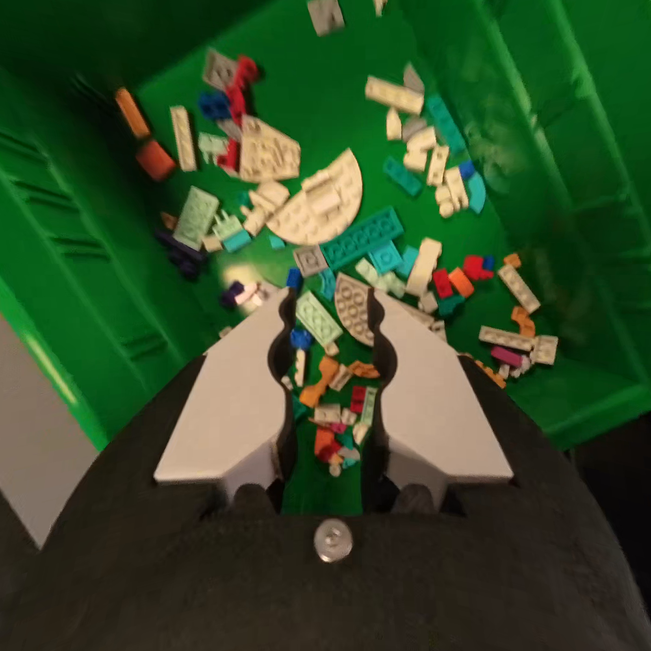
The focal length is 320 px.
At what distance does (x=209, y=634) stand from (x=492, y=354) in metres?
0.192

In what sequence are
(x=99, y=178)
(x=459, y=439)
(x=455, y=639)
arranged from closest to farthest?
(x=455, y=639)
(x=459, y=439)
(x=99, y=178)

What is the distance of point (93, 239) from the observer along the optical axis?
143 millimetres

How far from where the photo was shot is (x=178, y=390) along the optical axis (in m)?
0.083

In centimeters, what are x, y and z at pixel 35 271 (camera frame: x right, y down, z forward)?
(-10.0, -1.9, 11.4)

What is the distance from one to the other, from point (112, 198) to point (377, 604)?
8.02 inches

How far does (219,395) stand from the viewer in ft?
0.270

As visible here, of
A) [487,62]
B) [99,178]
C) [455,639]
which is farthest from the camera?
[99,178]

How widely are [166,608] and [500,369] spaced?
7.90 inches

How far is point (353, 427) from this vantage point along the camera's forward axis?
0.686 ft

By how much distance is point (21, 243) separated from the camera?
115mm

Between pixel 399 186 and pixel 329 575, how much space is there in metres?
0.187

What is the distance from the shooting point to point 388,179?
18.4cm

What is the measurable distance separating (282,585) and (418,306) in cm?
16.6

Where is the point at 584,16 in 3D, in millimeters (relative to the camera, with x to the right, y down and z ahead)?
(84, -99, 98)

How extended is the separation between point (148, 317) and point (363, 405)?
0.132m

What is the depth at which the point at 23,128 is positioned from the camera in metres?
0.140

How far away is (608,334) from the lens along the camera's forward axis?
0.153m

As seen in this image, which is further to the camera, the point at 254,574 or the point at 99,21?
the point at 99,21

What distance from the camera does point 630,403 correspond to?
15.1 centimetres

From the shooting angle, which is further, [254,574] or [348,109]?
[348,109]

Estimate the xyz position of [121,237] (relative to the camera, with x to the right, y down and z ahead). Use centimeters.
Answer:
(-10.1, -4.4, 16.3)

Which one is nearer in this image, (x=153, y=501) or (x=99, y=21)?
(x=153, y=501)
